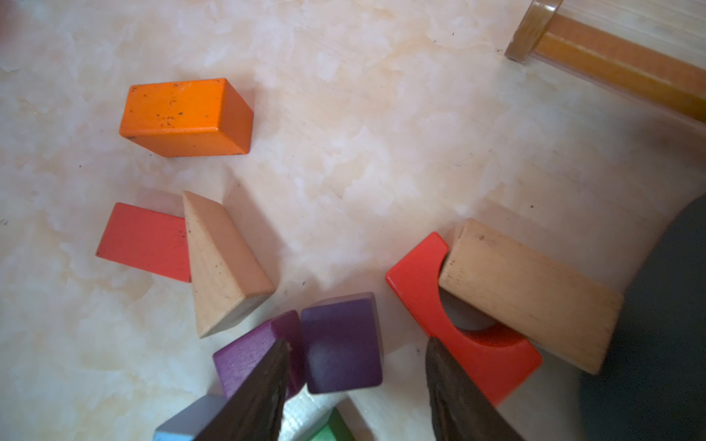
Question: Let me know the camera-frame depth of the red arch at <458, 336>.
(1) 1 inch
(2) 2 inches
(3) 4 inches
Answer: 3

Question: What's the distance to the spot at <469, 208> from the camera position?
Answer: 5 inches

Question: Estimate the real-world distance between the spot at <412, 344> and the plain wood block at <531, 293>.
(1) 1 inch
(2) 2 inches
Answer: 2

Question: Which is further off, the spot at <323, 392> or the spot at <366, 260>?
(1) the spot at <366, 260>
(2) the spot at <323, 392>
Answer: 1

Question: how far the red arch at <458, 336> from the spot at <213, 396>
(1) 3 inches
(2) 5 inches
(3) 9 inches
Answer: 2

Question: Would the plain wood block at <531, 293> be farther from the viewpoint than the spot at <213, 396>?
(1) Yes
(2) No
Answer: 2

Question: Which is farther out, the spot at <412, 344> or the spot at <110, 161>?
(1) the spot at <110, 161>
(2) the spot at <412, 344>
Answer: 1

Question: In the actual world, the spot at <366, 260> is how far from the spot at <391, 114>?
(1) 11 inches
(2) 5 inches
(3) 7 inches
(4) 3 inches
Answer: 4

